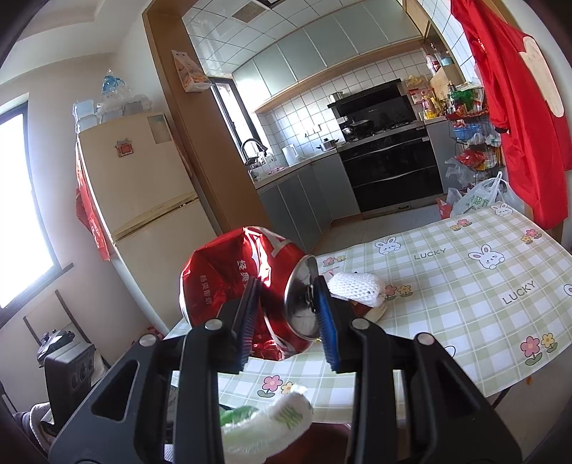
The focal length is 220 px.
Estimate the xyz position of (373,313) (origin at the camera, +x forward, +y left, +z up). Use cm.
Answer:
(39.0, -17.3, -17.0)

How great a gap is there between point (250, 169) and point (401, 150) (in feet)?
5.10

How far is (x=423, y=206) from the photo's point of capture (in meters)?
1.86

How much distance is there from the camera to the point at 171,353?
6.7cm

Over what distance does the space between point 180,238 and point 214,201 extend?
0.853ft

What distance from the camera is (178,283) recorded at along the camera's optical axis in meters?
0.84

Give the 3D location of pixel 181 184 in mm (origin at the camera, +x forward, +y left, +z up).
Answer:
(935, 491, 208)

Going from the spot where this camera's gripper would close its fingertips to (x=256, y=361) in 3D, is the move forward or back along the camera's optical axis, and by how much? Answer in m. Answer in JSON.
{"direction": "forward", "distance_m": 0.284}

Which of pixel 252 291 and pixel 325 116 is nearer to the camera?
pixel 252 291

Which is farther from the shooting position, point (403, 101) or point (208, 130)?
point (403, 101)

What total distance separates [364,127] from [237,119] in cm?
160.2

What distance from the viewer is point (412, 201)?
1.91m

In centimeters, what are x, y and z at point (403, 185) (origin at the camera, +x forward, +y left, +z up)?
(189.8, -113.0, 42.4)

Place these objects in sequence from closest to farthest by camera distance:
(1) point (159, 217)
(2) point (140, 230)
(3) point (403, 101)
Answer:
1. (2) point (140, 230)
2. (1) point (159, 217)
3. (3) point (403, 101)

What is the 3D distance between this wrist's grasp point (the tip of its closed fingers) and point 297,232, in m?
1.63

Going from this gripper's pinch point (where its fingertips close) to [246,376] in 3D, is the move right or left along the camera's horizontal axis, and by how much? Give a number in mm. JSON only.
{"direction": "left", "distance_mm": 85}

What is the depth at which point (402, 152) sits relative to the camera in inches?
69.37

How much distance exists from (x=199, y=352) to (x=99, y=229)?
3.390 ft

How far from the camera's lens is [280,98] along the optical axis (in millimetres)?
2366

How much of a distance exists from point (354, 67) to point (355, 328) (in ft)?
9.03

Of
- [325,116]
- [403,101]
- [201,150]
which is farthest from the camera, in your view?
[325,116]

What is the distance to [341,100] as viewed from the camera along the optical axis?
84.11 inches

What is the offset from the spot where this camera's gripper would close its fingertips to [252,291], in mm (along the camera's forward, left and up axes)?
(-24, 18, 5)

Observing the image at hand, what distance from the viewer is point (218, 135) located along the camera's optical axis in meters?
1.10

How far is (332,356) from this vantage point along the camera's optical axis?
7.0cm

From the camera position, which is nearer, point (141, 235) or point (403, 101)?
point (141, 235)

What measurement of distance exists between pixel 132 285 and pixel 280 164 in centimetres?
241.4
